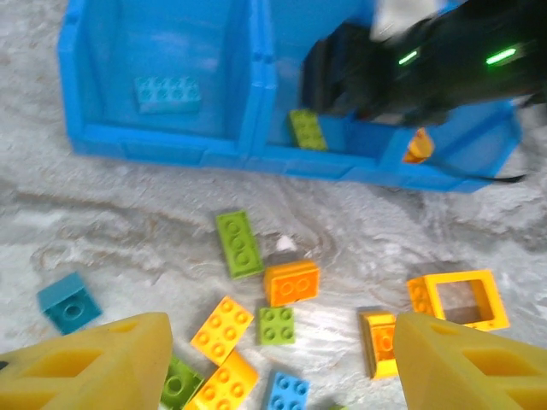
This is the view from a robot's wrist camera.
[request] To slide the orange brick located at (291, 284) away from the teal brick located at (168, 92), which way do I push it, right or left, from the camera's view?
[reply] right
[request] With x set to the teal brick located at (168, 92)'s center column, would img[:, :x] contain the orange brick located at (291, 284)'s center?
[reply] no
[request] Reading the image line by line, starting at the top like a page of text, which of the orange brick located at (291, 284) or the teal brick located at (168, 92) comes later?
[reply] the orange brick
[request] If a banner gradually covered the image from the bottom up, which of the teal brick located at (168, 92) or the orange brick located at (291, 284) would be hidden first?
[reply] the orange brick
